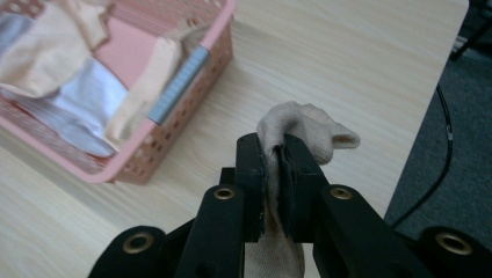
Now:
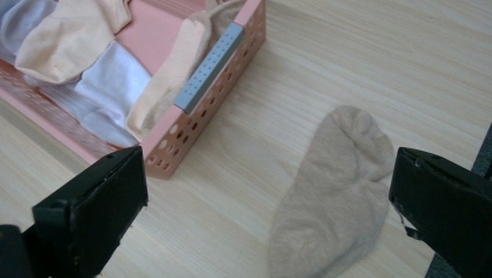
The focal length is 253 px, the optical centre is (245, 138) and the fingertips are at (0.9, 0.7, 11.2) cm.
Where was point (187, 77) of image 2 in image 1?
[160, 92]
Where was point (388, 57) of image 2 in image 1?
[337, 73]
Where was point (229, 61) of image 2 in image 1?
[198, 78]
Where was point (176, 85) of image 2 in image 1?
[151, 98]
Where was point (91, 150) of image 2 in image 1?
[71, 159]
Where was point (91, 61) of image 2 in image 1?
[68, 76]
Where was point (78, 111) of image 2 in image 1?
[57, 124]
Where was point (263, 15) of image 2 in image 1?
[229, 37]
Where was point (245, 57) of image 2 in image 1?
[214, 73]
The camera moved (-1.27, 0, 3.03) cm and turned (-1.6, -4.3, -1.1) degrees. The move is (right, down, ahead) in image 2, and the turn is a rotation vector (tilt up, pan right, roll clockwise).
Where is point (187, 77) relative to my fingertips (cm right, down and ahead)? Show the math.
Same point in image 1: (160, 92)
Lens distortion: small
Corrected for the turn = (160, 92) rotated by (1.6, 4.3, 1.1) degrees = (181, 84)
Shift in y = 84 - 77 = 7 px, too small to triangulate
Depth: about 26.8 cm
Right of the camera = (x - centre x) * depth / focal length = (187 - 245) * 26.8 / 253 = -6.1 cm
Down from the camera = (y - centre y) * depth / focal length = (77 - 138) * 26.8 / 253 = -6.5 cm
Offset = (right, down, depth) - fingertips = (-6.1, -6.5, 26.8) - (0.9, 0.7, 11.2) = (-7.0, -7.2, 15.6) cm
If I closed now, would that point be between the fingertips? no
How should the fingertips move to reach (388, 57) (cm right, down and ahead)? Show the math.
Same point in image 1: (337, 73)
Lens distortion: small
Corrected for the turn = (337, 73) rotated by (1.6, 4.3, 1.1) degrees = (361, 65)
Shift in x = 361 - 388 = -27 px
Pixels from centre = 361 - 245 = 116 px
Depth = (focal length * move right - pixels from centre * move ahead) / shift = (253 * (-1.27) - 116 * 3.03) / (-27) = (-321.31 - 351.48) / (-27) = -672.79 / (-27) = 24.9 cm
Right of the camera: about 14.2 cm
Down from the camera: about -8.1 cm
Offset = (right, down, depth) - fingertips = (14.2, -8.1, 24.9) - (0.9, 0.7, 11.2) = (13.3, -8.8, 13.7) cm
If I closed now, would that point be between the fingertips? no
